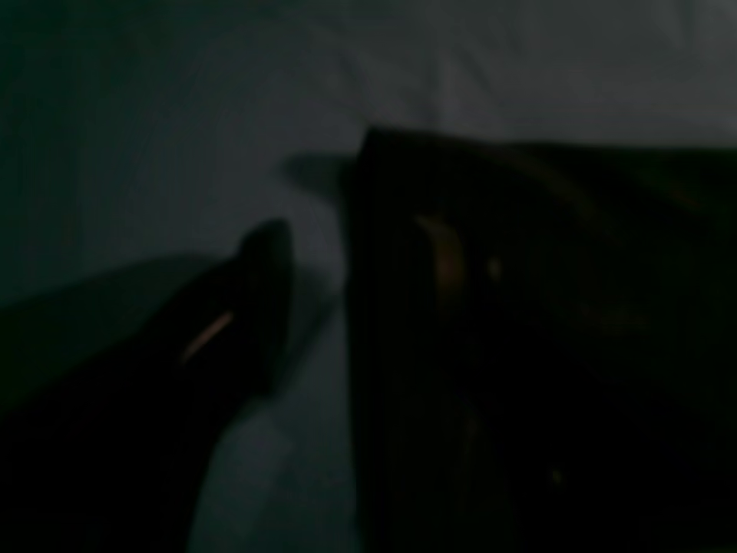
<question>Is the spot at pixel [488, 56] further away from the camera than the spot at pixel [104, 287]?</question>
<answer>Yes</answer>
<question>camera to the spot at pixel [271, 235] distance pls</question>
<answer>13.5 cm</answer>
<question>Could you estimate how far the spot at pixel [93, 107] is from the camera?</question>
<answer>12.8 cm</answer>
